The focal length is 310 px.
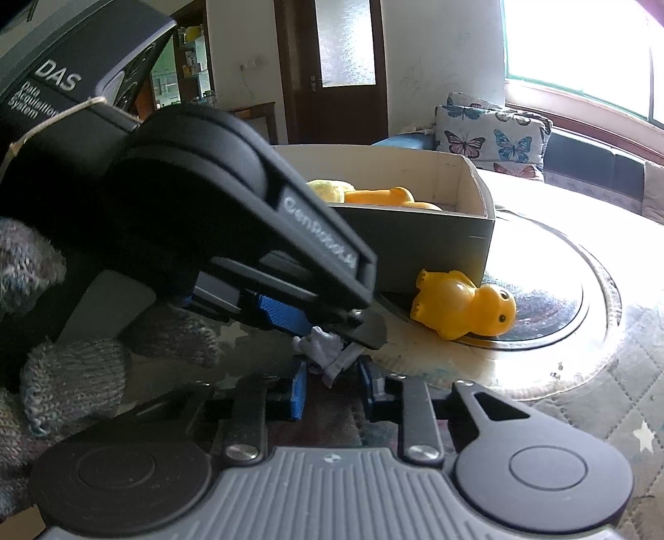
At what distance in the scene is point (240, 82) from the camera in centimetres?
216.3

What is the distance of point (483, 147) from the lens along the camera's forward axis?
131.4cm

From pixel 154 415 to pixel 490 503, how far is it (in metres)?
0.081

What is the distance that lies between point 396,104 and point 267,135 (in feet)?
3.735

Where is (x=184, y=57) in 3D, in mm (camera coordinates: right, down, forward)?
(-1602, -2497, 2374)

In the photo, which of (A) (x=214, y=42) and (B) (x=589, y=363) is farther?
(A) (x=214, y=42)

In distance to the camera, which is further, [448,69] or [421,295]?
[448,69]

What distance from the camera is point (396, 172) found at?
353mm

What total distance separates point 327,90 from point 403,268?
2465 millimetres

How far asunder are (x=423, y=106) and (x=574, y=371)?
199.6 centimetres

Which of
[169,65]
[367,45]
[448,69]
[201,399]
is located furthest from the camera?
[169,65]

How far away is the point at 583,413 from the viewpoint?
125 millimetres

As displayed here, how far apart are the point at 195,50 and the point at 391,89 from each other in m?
2.312

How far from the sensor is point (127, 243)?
0.076m

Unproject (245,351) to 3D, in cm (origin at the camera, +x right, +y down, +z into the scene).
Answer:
(-5.6, 4.2, 19.4)

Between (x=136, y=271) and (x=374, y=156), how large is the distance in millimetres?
327

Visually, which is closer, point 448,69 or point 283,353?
point 283,353

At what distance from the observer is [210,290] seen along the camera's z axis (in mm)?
142

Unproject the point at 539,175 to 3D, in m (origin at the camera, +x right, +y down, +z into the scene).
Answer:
(1.034, -0.556, 1.208)

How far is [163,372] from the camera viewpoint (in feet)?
0.590

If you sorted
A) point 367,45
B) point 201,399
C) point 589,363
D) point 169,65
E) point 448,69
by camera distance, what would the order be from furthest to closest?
1. point 169,65
2. point 367,45
3. point 448,69
4. point 589,363
5. point 201,399

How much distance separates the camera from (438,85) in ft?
5.074

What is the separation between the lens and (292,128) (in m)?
2.264
